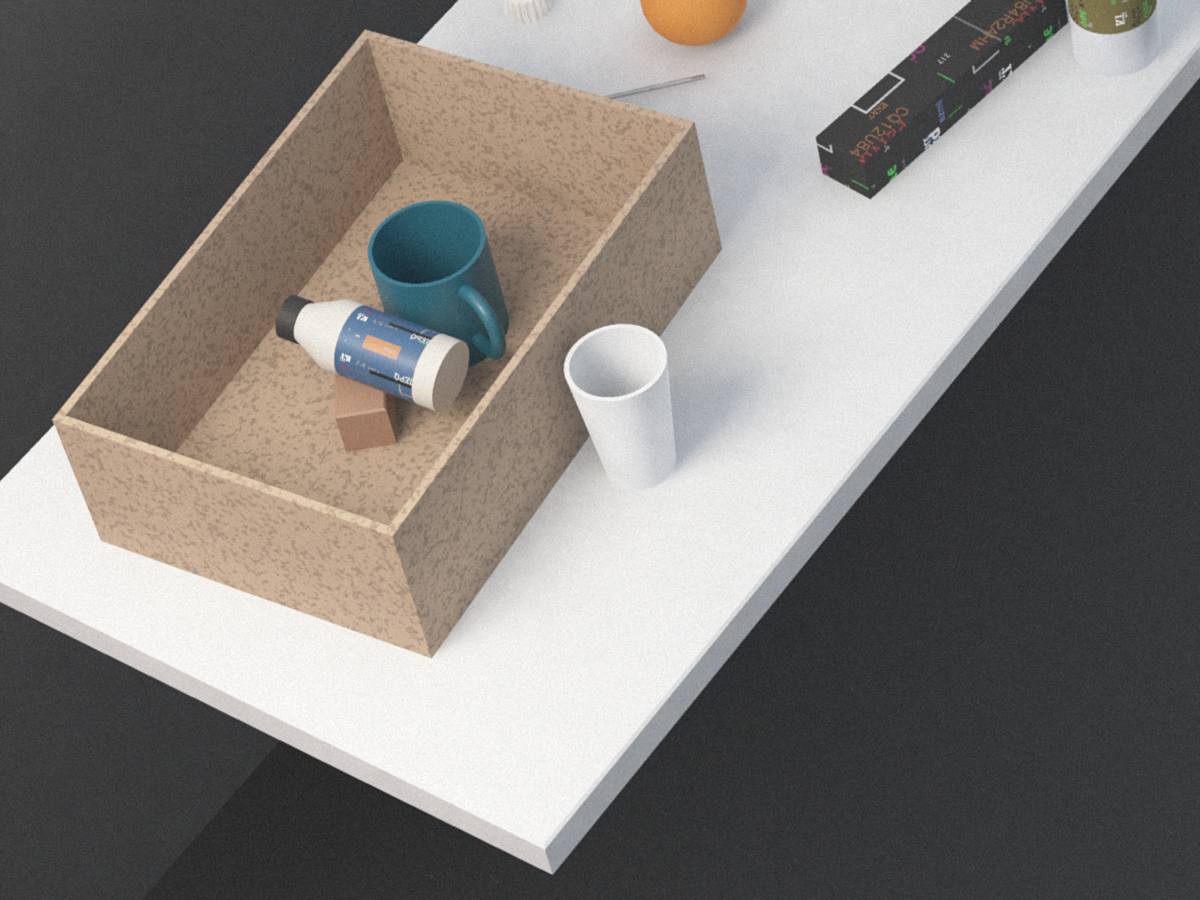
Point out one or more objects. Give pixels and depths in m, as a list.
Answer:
- mug (441,275): 2.897 m

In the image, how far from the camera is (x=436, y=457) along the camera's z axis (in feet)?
9.210

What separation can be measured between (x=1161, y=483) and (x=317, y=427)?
3.367 ft

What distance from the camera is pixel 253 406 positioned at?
9.406 ft

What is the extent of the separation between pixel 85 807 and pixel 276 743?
241 mm

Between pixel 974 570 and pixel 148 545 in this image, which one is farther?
pixel 974 570

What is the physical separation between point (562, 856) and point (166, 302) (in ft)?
1.533

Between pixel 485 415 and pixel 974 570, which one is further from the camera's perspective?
pixel 974 570

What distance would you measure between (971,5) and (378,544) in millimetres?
627

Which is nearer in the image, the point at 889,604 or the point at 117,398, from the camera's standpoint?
the point at 117,398

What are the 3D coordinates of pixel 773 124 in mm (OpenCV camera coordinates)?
(120, -225, 2964)

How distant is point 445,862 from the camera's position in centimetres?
349.3

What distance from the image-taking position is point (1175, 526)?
141.49 inches

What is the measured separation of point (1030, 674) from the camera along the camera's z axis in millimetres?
3517

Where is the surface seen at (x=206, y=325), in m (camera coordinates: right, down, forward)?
(-0.260, -0.082, 2.840)

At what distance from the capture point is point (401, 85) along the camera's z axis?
2936mm

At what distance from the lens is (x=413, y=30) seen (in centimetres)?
340.3

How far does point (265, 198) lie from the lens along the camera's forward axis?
2.860 meters
